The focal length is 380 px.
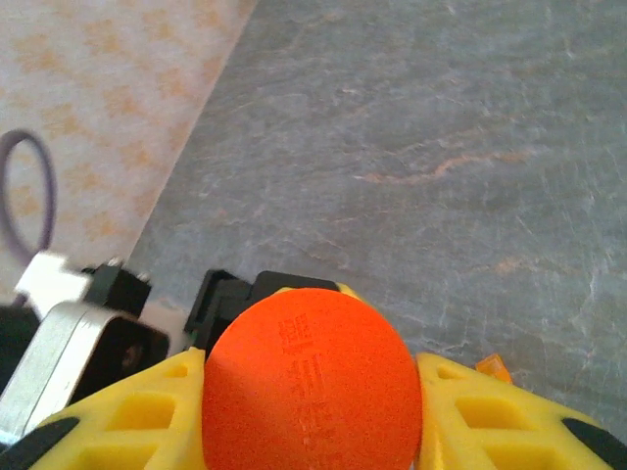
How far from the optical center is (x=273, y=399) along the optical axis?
0.251ft

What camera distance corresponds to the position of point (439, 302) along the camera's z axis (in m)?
0.345

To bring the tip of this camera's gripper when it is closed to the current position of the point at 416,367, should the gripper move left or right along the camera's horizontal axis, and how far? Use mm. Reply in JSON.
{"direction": "right", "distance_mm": 21}

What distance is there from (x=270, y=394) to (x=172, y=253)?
557 millimetres

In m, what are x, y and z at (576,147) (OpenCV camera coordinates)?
(0.216, -0.070, 0.316)

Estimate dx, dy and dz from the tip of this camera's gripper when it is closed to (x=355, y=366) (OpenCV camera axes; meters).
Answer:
(0.007, -0.008, -0.015)

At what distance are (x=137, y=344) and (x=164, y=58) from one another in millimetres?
662

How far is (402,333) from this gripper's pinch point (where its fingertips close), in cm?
28.0

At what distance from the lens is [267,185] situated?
20.17 inches

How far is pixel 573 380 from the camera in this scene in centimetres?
27.5

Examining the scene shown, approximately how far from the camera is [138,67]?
63.8cm

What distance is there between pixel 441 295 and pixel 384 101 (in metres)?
0.231

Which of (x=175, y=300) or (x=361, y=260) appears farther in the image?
(x=175, y=300)

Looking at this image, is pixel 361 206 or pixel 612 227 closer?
pixel 612 227

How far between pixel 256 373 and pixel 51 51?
26.28 inches

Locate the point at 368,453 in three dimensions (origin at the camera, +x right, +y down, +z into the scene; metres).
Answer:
(0.010, 0.042, 0.072)

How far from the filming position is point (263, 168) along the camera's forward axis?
1.726ft

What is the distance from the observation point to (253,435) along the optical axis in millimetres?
74

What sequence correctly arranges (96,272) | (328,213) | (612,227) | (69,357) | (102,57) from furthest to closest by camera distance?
(102,57) > (328,213) > (612,227) > (96,272) > (69,357)

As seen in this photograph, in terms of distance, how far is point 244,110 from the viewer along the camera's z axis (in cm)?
58.7

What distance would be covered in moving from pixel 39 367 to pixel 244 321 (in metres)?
0.074

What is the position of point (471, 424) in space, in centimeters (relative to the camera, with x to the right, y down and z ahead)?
(2.8, 3.5, 6.9)

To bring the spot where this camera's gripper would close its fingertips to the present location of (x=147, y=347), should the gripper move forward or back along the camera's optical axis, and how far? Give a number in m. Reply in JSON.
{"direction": "forward", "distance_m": 0.043}

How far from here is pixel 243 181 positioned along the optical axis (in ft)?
1.779

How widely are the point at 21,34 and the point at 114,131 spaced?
17.1 cm

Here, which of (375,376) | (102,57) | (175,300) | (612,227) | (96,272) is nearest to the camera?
(375,376)

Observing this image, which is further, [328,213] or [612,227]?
[328,213]
